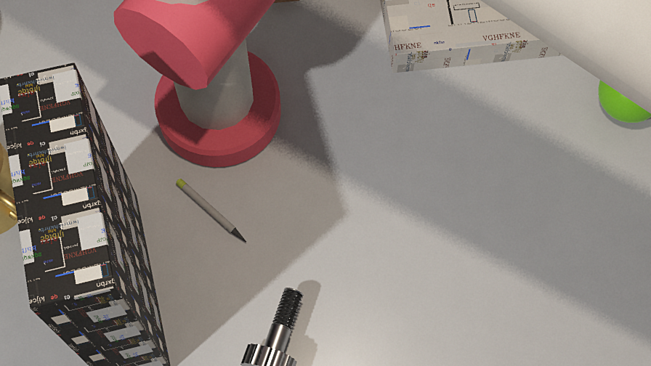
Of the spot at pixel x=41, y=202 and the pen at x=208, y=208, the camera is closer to the spot at pixel x=41, y=202.
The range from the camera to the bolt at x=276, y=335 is 87.3 cm.
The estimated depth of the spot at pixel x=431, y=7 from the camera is 100.6 cm.
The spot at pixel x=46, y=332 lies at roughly 90.7 cm from the camera.
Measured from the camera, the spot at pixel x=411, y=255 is 93.8 cm away.
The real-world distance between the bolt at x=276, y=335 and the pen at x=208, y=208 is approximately 15.4 cm.
